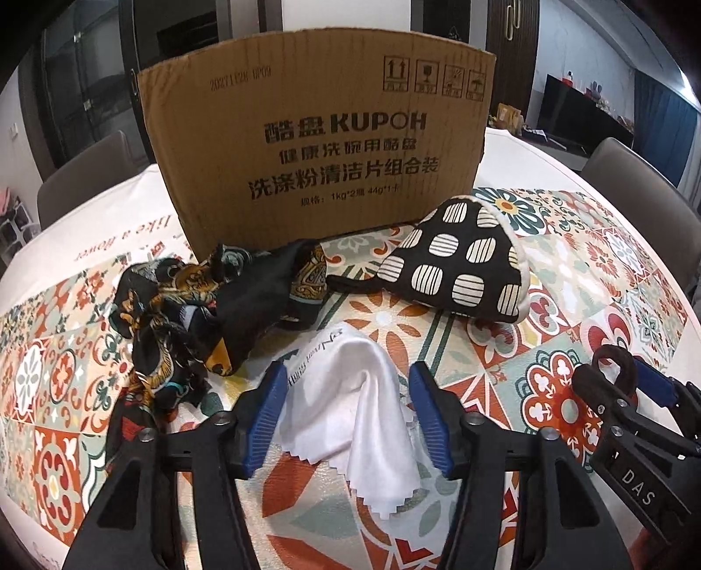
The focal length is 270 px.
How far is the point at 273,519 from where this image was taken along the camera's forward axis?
0.088 m

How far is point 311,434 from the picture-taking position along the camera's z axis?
0.373 feet

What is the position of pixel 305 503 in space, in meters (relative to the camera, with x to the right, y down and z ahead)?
(-0.019, 0.092, 0.094)

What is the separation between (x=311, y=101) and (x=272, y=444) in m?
0.178

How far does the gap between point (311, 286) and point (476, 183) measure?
259 millimetres

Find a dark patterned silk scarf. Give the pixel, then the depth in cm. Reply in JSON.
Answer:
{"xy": [192, 307], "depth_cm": 10.7}

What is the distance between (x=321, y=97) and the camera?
0.384ft

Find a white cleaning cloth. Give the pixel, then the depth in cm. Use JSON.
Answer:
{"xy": [351, 395], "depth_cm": 12.8}

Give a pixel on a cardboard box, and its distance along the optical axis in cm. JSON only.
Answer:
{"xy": [315, 148], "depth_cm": 14.1}

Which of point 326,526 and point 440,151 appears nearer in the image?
point 326,526

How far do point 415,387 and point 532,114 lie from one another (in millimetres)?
3164

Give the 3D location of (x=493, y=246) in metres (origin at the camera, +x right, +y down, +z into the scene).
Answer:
(0.077, -0.027, 0.126)

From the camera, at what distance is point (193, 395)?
4.65 inches

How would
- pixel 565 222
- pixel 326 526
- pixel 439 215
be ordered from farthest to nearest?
pixel 565 222, pixel 439 215, pixel 326 526

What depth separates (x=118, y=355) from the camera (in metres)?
0.139

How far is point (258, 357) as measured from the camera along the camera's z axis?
14.2 cm

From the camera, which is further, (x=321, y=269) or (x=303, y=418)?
(x=321, y=269)

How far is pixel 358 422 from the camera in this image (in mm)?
106

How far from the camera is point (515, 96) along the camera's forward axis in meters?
1.652

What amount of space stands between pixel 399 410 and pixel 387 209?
14.4 cm
